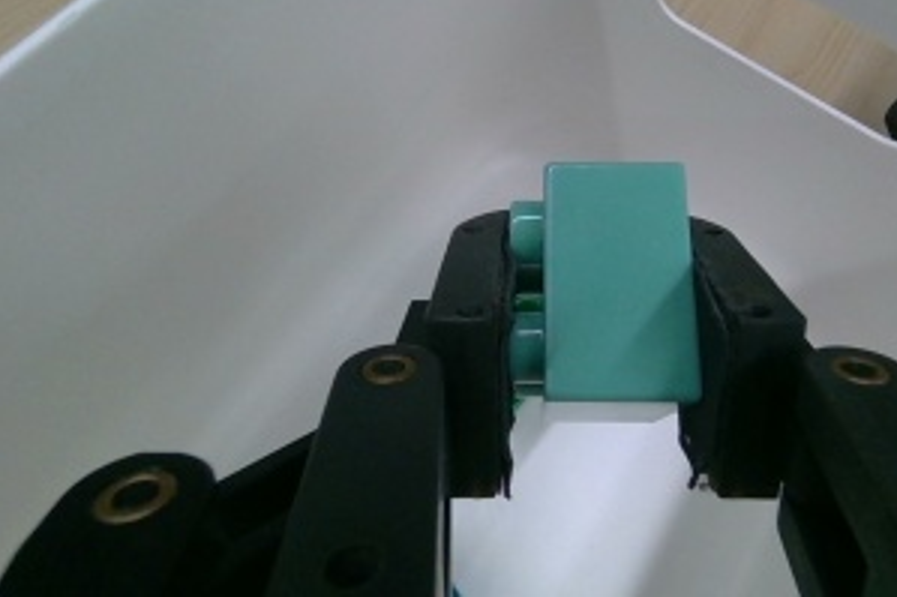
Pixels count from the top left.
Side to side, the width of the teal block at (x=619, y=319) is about 2.1 cm.
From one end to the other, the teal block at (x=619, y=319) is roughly 3.6 cm.
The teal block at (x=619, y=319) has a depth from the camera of 9.2 cm.
